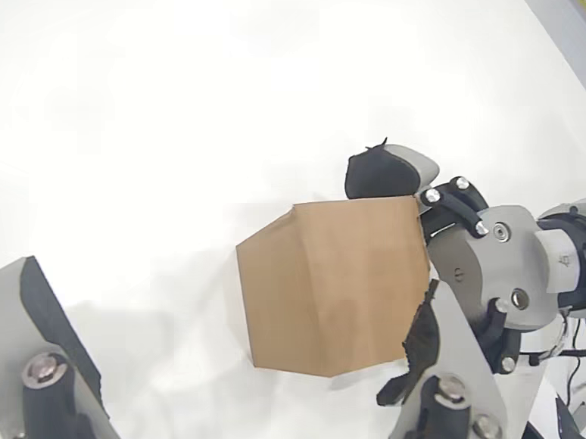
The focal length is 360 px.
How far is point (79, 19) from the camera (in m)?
0.224
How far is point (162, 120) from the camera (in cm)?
23.6
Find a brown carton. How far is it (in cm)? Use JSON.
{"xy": [333, 278], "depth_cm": 16.5}
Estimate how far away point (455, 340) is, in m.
0.098
